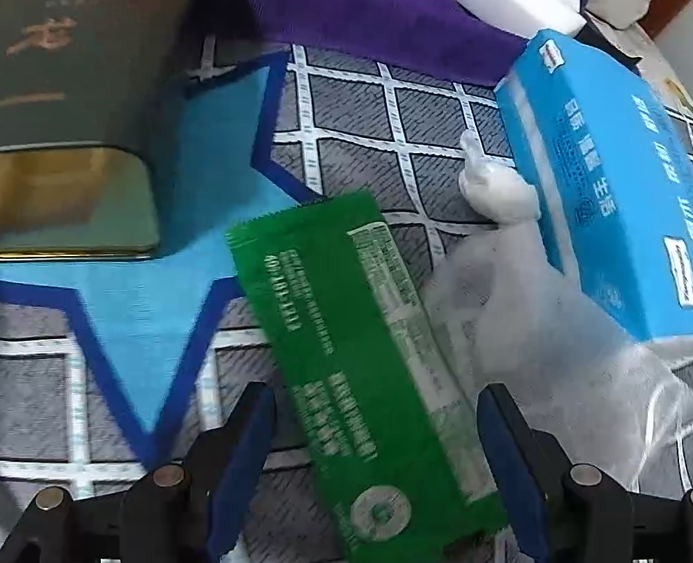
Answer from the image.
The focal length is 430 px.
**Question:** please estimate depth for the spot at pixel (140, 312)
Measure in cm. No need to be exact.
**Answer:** 13 cm.

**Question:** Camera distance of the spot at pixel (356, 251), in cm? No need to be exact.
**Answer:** 14 cm.

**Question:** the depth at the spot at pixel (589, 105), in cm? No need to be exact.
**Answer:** 15 cm.

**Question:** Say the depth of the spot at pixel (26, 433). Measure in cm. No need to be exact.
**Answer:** 10 cm.

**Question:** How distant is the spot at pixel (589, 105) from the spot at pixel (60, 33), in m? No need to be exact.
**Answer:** 0.19 m.

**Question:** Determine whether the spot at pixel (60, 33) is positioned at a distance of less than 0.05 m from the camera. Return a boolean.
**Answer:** False

